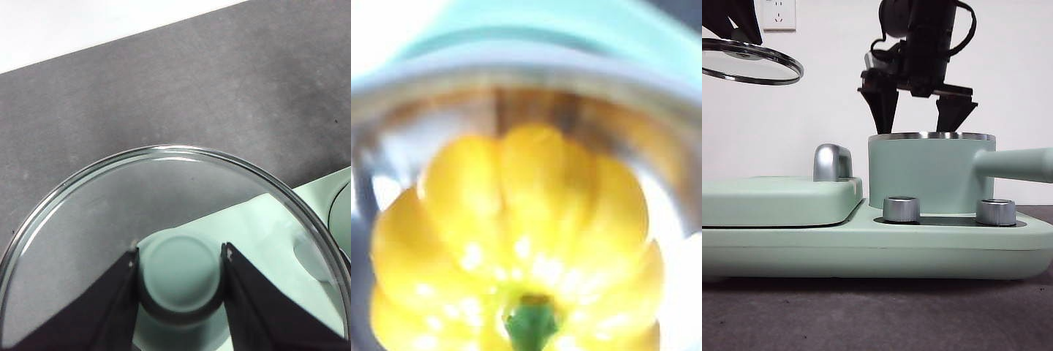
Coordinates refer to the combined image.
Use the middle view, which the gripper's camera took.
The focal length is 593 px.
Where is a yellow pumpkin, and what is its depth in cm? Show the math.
Location: (518, 269)
Opposite edges: (374, 271), (665, 271)
Apparent span = 665 - 374 = 291 px
Physical span ≈ 7.1 cm
Distance from the camera = focal length × physical span / apparent span = 593 × 7.1 / 291 = 14.5 cm
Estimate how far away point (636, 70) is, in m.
0.125
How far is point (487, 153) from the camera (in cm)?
14.4
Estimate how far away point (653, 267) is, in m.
0.144
